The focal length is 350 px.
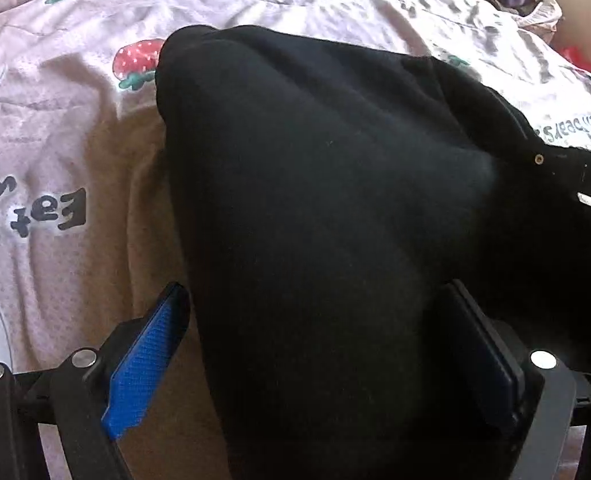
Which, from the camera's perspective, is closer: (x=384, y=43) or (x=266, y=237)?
(x=266, y=237)

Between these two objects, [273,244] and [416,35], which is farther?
[416,35]

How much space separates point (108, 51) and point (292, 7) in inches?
7.33

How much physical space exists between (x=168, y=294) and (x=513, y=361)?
9.6 cm

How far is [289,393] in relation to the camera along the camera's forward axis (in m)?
0.080

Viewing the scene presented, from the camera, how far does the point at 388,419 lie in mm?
80

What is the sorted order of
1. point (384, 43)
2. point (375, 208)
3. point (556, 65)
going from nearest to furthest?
point (375, 208) < point (384, 43) < point (556, 65)

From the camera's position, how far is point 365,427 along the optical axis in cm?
7.8

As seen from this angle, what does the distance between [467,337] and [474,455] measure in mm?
34

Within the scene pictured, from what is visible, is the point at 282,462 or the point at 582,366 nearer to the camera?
the point at 282,462

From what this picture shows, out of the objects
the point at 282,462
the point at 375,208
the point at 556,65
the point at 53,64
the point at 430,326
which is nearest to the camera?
the point at 282,462

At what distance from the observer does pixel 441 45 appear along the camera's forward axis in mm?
297

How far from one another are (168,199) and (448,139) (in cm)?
13.7

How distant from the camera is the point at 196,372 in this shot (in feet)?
0.412

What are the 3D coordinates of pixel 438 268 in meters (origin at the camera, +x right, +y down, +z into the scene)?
(0.047, 0.010, 0.110)

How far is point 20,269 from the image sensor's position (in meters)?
0.135

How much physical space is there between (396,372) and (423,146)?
0.097 meters

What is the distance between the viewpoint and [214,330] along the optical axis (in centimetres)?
9.5

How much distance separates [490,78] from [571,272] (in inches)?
9.30

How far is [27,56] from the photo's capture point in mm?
213

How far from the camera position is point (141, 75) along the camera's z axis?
21.5 cm

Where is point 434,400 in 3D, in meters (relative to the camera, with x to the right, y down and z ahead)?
(0.036, 0.044, 0.084)

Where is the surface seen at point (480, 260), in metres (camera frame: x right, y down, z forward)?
(0.067, 0.009, 0.116)
